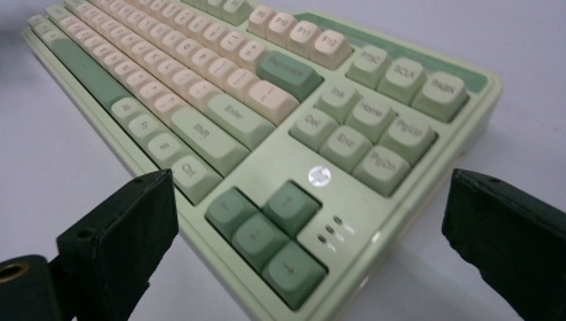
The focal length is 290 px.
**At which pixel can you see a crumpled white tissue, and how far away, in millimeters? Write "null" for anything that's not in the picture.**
null

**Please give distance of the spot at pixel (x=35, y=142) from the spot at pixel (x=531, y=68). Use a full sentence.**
The straight-line distance between the spot at pixel (x=35, y=142) and the spot at pixel (x=531, y=68) is 335 millimeters.

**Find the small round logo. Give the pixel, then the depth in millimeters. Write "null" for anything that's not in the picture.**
(x=318, y=175), 127 millimeters

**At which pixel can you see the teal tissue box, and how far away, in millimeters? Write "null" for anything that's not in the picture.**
null

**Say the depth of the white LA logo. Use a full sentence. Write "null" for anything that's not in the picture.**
null

